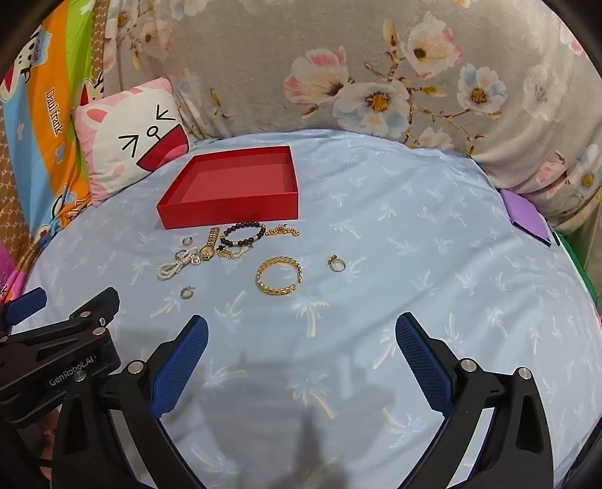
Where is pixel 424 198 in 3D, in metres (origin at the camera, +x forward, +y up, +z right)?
(0.440, 0.117, 0.260)

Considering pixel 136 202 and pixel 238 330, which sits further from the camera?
pixel 136 202

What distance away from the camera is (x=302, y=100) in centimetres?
56.5

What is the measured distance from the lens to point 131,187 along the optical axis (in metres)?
0.51

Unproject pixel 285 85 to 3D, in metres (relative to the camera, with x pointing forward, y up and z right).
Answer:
(0.526, 0.467, -0.046)

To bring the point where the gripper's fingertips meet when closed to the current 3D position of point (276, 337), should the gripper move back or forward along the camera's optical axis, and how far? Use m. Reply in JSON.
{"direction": "forward", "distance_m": 0.104}

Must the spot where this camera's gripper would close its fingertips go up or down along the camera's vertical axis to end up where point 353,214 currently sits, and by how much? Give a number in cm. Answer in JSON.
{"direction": "up", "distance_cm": 10.5}

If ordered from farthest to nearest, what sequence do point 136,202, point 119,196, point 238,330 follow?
point 119,196, point 136,202, point 238,330

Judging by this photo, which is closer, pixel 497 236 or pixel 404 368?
pixel 404 368

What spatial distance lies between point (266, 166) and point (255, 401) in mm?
497

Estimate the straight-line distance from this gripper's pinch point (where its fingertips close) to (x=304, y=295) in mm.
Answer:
145

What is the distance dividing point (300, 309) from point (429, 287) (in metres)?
0.18

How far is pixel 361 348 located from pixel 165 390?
201 millimetres

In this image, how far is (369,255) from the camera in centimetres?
32.3

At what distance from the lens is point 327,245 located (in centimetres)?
34.0

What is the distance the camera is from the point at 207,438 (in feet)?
0.49

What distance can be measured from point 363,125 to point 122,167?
0.70 metres

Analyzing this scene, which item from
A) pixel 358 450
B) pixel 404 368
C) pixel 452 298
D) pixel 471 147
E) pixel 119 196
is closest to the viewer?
pixel 358 450

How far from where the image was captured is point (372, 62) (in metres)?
0.43

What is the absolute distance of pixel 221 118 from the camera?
62.6 centimetres

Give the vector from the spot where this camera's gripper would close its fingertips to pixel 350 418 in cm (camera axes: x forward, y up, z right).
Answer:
(4.1, -11.4, 4.3)

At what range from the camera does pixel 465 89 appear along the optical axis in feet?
1.32

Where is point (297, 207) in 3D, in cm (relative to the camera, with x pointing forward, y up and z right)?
(36.6, 7.3, -0.9)

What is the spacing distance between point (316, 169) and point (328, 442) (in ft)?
1.69

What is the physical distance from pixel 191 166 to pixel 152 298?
1.158 ft

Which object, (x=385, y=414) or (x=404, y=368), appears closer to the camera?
(x=385, y=414)

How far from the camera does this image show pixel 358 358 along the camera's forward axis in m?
0.21
